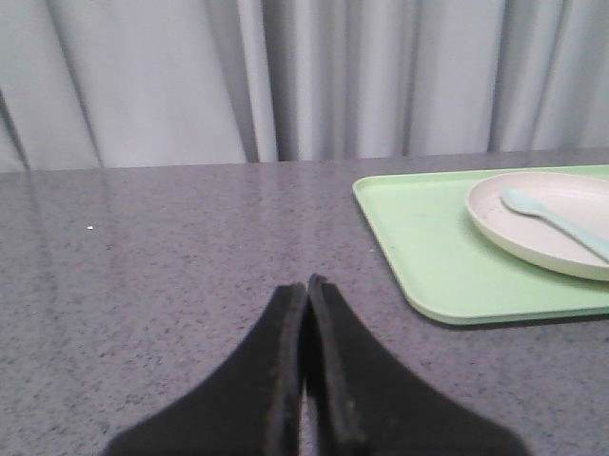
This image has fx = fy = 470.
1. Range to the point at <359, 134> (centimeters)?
67.1 cm
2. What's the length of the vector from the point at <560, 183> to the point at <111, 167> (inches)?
22.0 in
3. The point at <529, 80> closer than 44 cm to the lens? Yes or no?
no
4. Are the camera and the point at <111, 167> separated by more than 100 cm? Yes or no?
no
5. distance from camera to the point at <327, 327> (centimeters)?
9.3 cm
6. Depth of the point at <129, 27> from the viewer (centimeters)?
56.7 cm
